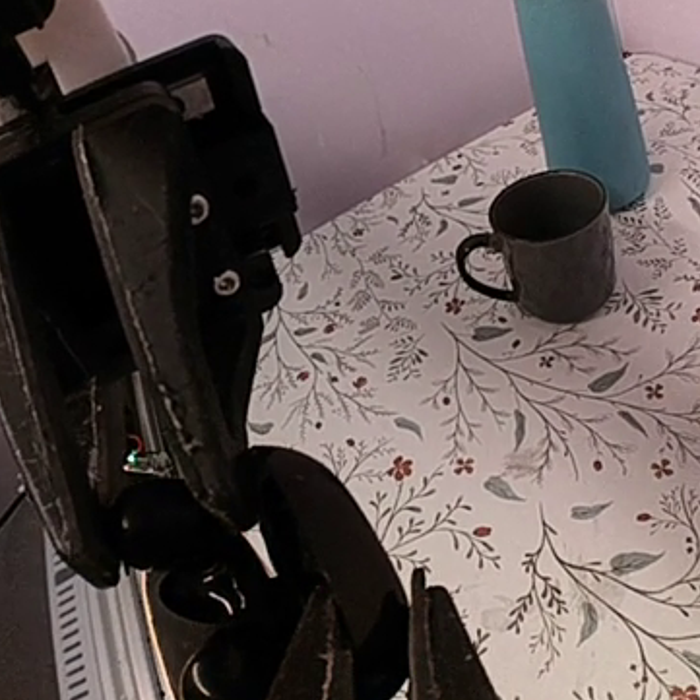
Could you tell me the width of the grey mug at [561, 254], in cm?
11.6 cm.
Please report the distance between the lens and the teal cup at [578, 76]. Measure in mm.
502 mm.
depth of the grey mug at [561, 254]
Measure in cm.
45.1 cm.
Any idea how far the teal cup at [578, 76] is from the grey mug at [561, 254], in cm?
15.9 cm.
